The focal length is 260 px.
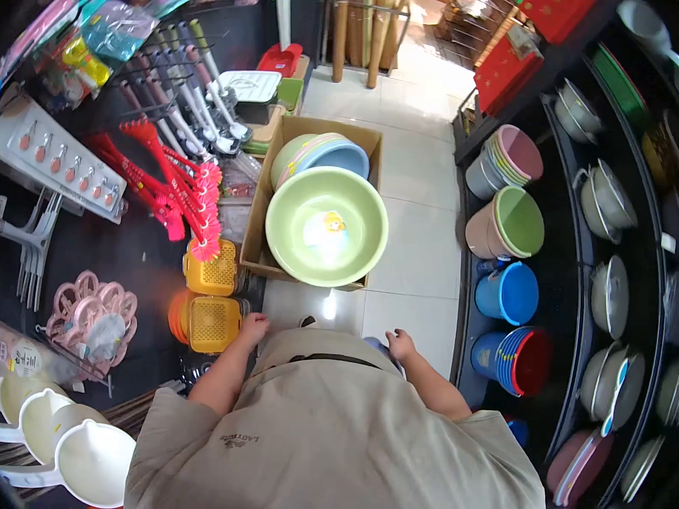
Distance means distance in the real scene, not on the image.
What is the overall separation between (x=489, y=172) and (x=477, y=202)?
285 millimetres

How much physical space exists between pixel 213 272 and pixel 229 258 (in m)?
0.109

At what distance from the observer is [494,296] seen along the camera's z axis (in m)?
1.289

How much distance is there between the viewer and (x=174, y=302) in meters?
1.011

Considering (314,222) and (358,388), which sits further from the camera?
(314,222)

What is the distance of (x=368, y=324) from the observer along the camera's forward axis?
1537 mm

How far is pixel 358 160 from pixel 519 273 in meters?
1.056

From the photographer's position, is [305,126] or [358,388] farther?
[305,126]

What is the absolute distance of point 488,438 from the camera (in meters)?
0.258

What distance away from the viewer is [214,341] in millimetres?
1003

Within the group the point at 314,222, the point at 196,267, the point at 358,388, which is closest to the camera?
the point at 358,388

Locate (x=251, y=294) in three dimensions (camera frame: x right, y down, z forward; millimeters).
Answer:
(-432, 195, 1233)

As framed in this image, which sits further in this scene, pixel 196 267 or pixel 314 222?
pixel 196 267

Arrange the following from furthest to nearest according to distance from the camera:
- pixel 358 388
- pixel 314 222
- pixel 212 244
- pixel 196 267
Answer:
pixel 196 267 > pixel 314 222 > pixel 212 244 > pixel 358 388

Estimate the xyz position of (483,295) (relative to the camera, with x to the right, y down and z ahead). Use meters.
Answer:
(0.868, 0.246, 1.400)

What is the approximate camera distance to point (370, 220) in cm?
76.0

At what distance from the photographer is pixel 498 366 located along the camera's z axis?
109.1 cm

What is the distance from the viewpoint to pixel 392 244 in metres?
1.600

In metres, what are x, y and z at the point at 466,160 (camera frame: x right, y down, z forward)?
(0.929, -0.687, 1.666)

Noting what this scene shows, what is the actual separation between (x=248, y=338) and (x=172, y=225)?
53.5 cm

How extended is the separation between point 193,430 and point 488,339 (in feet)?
4.962

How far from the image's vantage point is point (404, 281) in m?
1.598

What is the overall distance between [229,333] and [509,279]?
141.4 cm
